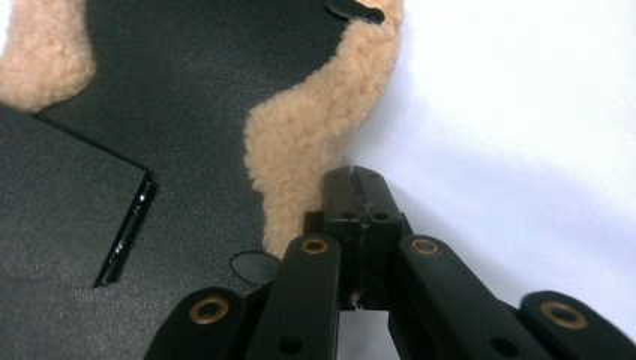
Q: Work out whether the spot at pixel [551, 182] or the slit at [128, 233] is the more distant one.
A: The spot at pixel [551, 182]
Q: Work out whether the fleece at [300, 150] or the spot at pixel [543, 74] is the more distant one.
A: The spot at pixel [543, 74]
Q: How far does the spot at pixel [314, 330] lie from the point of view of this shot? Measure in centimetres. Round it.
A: 5 cm
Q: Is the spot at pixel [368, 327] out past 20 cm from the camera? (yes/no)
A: No
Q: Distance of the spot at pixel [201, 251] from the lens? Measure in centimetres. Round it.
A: 10 cm
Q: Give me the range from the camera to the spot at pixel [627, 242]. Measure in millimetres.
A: 128 mm
